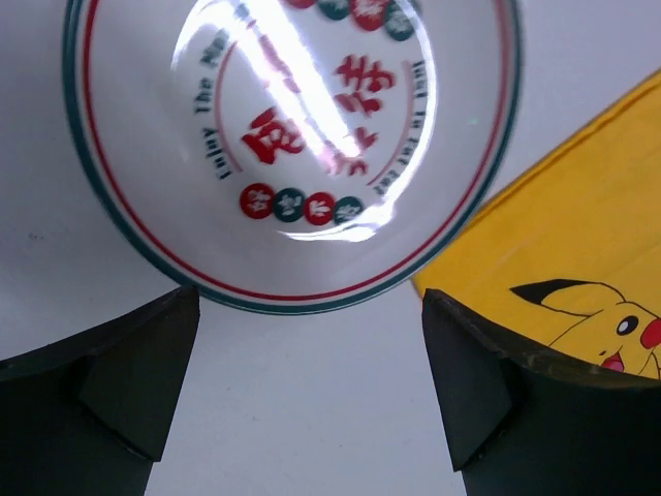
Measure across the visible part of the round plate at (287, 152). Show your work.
Actual span: about 19.6 cm
Opposite edges: (81, 157), (500, 157)
Span in pixels = 500 - 81 = 419 px
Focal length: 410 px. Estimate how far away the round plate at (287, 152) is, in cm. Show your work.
Depth = focal length * actual span / span in pixels = 410 * 19.6 / 419 = 19.2 cm
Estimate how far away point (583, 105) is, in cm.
24.2
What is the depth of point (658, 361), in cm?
40.6
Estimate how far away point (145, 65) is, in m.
0.165
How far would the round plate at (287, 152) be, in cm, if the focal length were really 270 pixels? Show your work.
Depth = focal length * actual span / span in pixels = 270 * 19.6 / 419 = 12.6 cm
